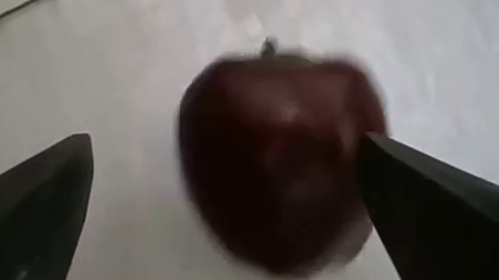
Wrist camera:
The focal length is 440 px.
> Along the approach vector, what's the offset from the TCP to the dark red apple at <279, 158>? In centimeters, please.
1.5
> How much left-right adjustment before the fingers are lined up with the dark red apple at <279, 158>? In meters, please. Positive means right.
+0.016
